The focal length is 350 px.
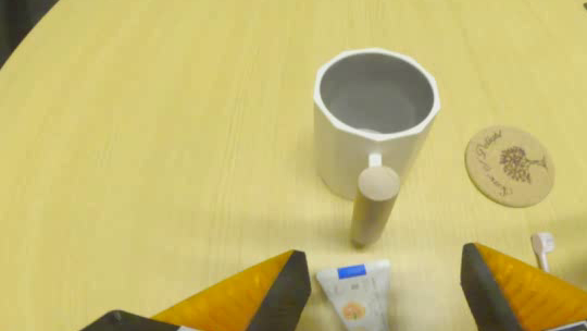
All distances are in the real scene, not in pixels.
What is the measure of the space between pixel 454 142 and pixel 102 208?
0.252 metres

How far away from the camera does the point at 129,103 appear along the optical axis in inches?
10.07

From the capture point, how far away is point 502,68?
9.91 inches

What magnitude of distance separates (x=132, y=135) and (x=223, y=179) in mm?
85

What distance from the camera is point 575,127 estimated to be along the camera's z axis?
213mm

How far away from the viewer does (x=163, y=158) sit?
0.229 metres

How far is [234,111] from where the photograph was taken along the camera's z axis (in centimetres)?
24.4

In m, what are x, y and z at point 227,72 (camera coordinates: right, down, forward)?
(-0.055, -0.080, 0.265)

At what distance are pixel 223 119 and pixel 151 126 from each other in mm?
57

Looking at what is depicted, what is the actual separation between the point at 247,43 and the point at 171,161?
13.4cm

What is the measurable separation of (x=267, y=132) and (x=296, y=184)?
0.047 meters

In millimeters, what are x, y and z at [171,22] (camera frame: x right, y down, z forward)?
(-130, -150, 306)

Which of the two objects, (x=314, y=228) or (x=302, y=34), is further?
(x=302, y=34)

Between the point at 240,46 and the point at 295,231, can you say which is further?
the point at 240,46

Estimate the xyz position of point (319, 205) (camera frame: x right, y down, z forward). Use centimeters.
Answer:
(1.4, 2.7, 20.8)

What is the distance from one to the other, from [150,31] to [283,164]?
0.703ft

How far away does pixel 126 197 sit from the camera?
21.8 centimetres

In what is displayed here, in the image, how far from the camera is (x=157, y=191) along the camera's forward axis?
218 mm

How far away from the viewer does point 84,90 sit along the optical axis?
0.269 m

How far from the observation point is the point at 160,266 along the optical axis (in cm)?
19.6

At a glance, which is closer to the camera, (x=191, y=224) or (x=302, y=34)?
(x=191, y=224)
